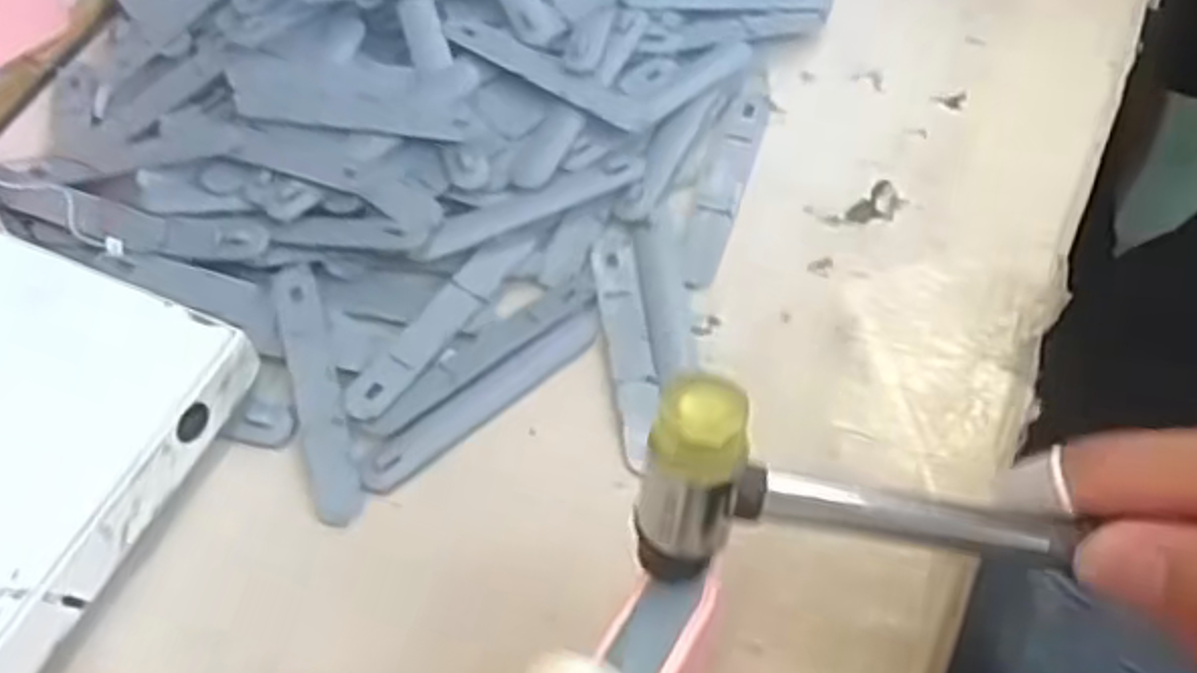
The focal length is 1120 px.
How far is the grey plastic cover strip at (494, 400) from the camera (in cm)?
38.9
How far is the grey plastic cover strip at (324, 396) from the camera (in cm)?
38.5
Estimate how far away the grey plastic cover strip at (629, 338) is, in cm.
39.8
